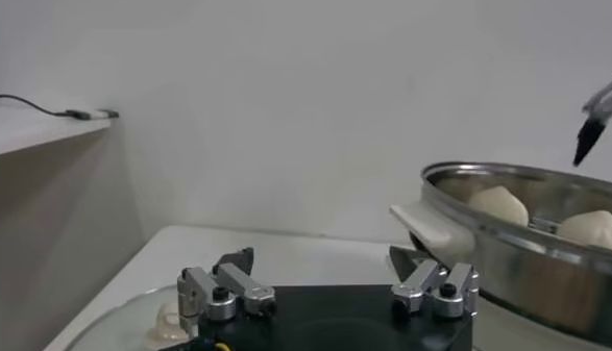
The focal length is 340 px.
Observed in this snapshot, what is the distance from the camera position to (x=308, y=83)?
62.7 cm

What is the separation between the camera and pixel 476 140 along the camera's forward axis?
2.141ft

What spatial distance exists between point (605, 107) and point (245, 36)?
53.0 centimetres

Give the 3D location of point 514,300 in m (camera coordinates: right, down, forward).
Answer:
(0.168, 0.100, 0.274)

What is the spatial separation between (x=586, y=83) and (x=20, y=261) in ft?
3.92

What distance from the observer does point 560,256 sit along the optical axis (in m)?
0.25

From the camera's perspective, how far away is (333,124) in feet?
2.13

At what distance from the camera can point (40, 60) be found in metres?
0.62

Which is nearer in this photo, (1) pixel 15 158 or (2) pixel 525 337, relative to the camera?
(2) pixel 525 337

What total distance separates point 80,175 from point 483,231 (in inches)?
28.42

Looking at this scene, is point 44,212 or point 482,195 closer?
point 482,195

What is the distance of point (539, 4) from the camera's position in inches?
22.91

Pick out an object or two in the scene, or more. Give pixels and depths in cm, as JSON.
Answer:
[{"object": "steamer", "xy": [512, 259], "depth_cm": 26.9}]

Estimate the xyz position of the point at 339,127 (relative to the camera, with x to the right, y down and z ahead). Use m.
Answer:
(0.063, -0.091, 0.650)

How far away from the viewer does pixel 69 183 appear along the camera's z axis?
27.05 inches

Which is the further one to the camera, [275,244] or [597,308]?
[275,244]

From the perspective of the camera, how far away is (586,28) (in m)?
0.59

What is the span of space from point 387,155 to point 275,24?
1.039 ft
